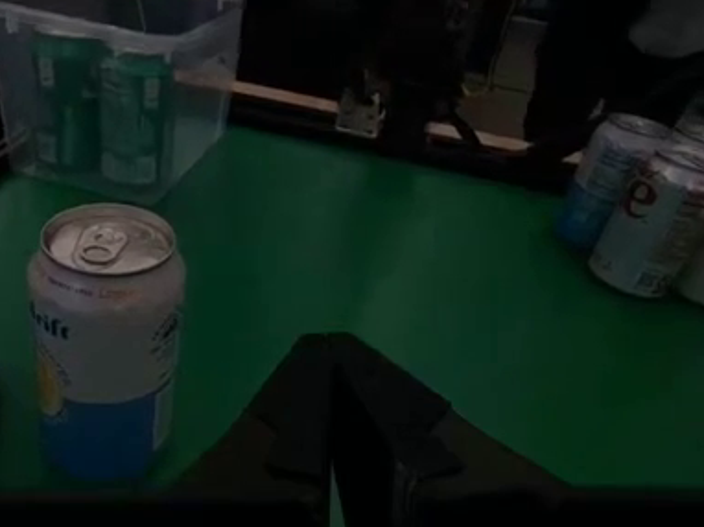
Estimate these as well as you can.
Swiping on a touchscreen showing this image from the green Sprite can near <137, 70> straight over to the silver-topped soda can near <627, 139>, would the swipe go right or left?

Right.

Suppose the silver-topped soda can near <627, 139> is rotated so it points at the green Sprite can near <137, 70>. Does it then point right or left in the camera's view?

Left.

